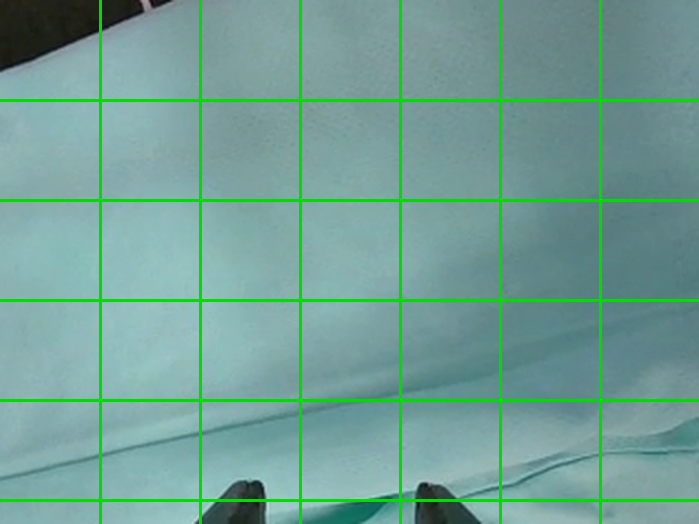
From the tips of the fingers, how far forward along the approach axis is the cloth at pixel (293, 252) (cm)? 7.8 cm
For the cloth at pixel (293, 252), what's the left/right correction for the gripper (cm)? left by 1.0 cm
